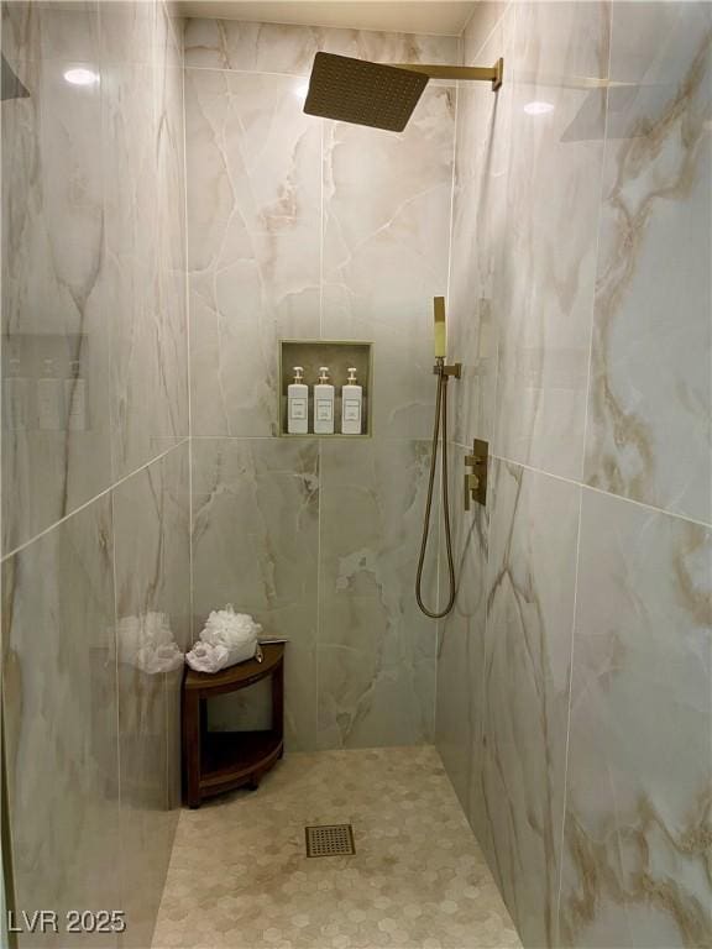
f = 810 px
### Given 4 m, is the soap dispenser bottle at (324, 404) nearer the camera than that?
yes

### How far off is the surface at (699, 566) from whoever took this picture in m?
1.38 m

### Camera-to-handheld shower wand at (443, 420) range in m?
2.64 m

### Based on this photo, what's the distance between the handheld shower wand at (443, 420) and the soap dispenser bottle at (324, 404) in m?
0.39 m

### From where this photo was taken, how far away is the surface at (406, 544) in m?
2.75 m

